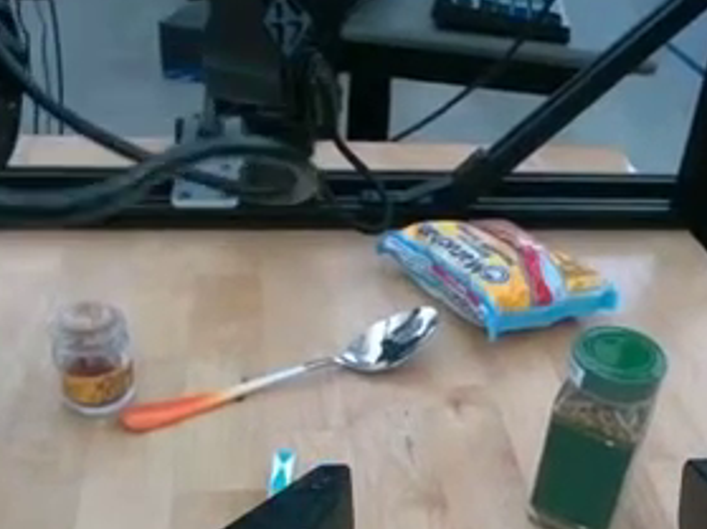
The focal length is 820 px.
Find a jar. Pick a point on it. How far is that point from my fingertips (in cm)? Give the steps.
Where the fingertips would meet: at (510, 488), depth ≈ 11.0 cm
Jar: at (617, 358), depth ≈ 37.6 cm
Forward = object depth − fingertip depth = 37.6 − 11.0 = 26.6 cm
Right of the fingertips ≈ 7.3 cm
Down from the fingertips ≈ -1.3 cm
Total distance = √(forward² + right² + down²) = √(26.6² + 7.3² + (-1.3)²) = 27.6 cm
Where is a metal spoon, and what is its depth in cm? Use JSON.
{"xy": [386, 345], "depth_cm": 51.7}
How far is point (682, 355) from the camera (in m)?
0.569
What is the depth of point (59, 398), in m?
0.472
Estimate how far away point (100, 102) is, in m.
2.861
